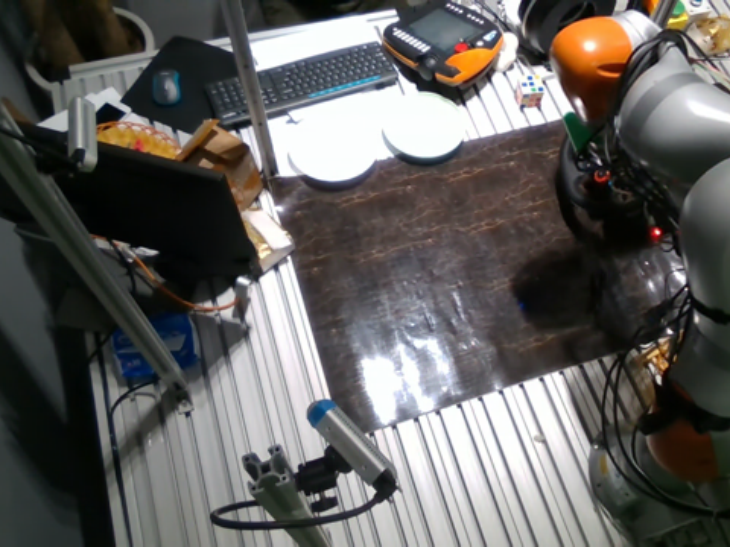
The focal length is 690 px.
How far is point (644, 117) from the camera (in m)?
0.893
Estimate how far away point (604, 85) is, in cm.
102.0
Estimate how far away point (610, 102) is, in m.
1.058
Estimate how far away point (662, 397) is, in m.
0.968
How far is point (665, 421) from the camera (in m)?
0.958
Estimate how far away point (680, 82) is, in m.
0.881
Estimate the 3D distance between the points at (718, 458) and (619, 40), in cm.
60.6
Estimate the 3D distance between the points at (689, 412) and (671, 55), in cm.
48.9
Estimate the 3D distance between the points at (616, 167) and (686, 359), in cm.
44.5
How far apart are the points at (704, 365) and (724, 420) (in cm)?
8.0
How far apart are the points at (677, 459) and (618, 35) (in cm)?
60.9
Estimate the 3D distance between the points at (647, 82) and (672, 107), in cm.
6.2
